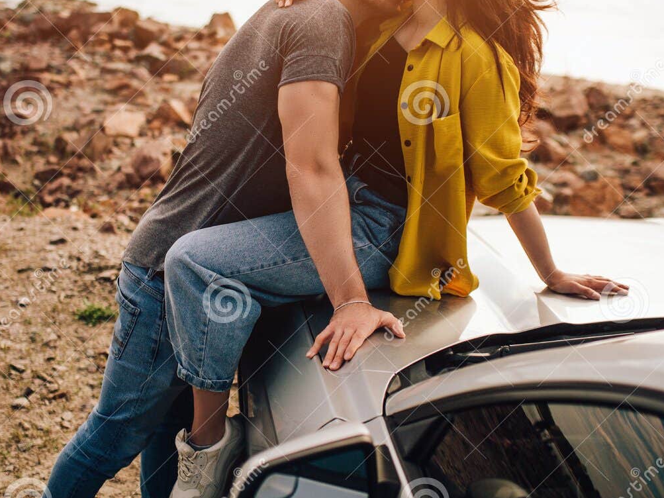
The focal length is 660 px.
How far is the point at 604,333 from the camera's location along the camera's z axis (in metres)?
1.47

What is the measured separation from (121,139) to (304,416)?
546 centimetres

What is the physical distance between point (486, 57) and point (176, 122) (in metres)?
5.38

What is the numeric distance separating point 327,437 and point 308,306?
660 millimetres

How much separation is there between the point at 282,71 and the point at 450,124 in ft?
1.58

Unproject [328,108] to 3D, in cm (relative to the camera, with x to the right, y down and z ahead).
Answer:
(-1, -36, 171)

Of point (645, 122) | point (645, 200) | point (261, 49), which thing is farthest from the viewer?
point (645, 122)

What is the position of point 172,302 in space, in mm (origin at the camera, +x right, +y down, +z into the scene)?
(-410, 136, 1711)

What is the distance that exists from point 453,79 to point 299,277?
689 mm

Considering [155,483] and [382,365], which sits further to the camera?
[155,483]

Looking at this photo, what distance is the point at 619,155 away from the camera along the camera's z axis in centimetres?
700

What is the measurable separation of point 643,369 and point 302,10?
1211 mm

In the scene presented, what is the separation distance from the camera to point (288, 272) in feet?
5.75

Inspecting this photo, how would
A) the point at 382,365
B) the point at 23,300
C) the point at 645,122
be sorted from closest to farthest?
the point at 382,365, the point at 23,300, the point at 645,122

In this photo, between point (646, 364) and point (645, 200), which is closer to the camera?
point (646, 364)

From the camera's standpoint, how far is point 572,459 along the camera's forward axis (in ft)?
3.86

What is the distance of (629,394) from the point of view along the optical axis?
44.9 inches

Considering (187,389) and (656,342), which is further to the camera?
(187,389)

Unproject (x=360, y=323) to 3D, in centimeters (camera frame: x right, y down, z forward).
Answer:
(7, 18, 160)

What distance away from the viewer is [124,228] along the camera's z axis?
500 centimetres

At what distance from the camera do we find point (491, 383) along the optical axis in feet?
4.27

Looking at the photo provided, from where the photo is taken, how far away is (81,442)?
2.02 m

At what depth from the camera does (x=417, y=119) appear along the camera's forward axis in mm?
1851
